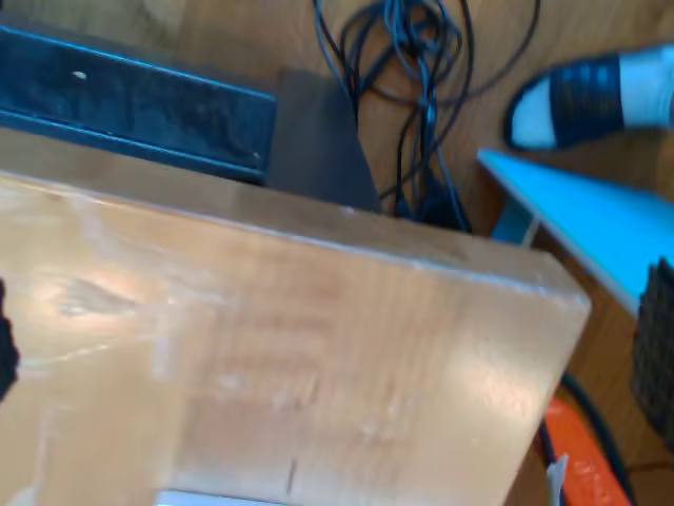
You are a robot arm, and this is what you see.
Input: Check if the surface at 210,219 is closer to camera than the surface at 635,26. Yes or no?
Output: Yes.
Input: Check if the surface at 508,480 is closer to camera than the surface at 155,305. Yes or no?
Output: No.
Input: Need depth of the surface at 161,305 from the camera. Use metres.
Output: 0.222 meters.
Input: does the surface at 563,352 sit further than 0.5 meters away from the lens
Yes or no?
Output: No.
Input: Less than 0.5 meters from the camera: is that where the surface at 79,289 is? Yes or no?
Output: Yes.
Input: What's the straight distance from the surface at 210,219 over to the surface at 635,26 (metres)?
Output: 0.727 meters.
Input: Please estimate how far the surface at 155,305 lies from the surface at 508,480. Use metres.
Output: 0.158 meters.
